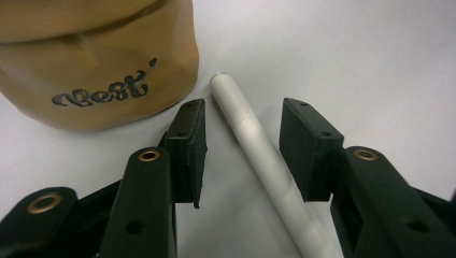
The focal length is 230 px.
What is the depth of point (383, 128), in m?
0.117
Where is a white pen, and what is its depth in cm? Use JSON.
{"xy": [260, 163], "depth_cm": 9.9}
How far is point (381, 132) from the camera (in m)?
0.116
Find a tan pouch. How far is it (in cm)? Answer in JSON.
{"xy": [101, 59], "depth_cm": 7.0}
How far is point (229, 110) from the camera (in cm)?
10.8
